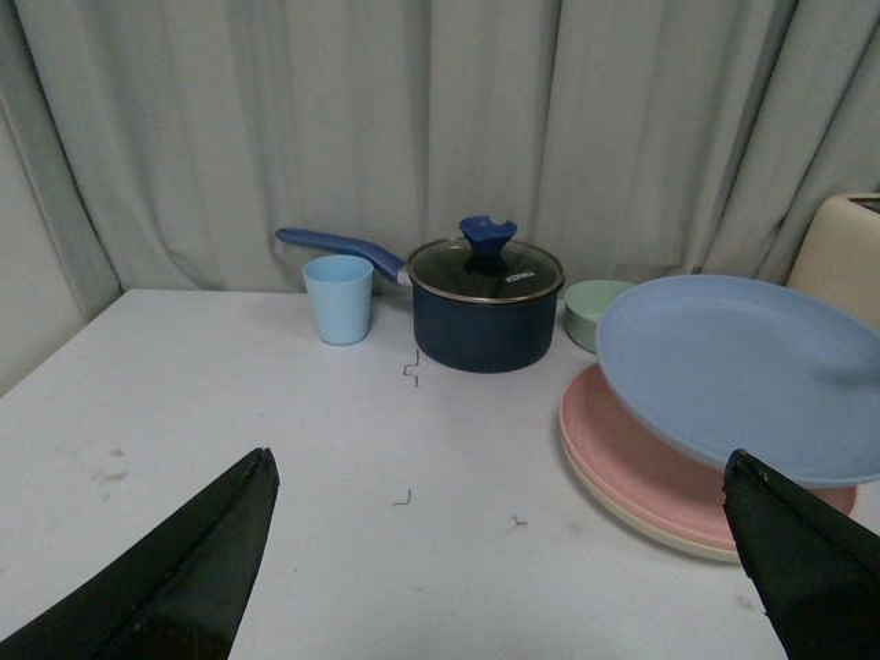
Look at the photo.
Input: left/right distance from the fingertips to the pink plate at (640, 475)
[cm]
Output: 14.8 cm right
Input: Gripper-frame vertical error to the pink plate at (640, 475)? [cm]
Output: 23.7 cm down
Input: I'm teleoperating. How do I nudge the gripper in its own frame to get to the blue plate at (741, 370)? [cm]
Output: 23.5 cm right, 17.3 cm down, 29.0 cm forward
